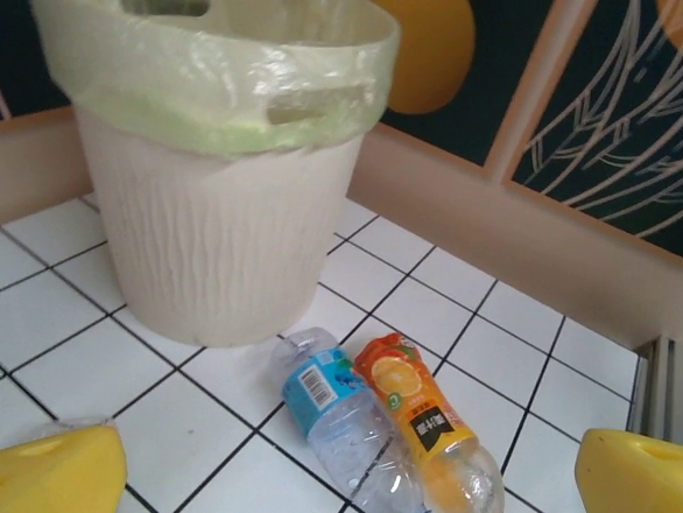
<question>To get to the blue-label bottle at x=344, y=431, does the bin at x=218, y=222 need to travel up or down in the frame?</question>
<answer>down</answer>
<question>Moving left or right — which one takes the gripper away from the bin at x=218, y=222?</question>
<answer>right</answer>
<question>So in this frame, is the gripper off to the left or the right of the orange-label bottle at x=439, y=449?</question>
<answer>left</answer>
<question>Which horizontal direction in the frame leads the bin at x=218, y=222 to the blue-label bottle at x=344, y=431?</question>
<answer>right</answer>
<question>On the screen, to get to the orange-label bottle at x=439, y=449, which vertical direction does the bin at x=218, y=222 need to take?</question>
<answer>down</answer>
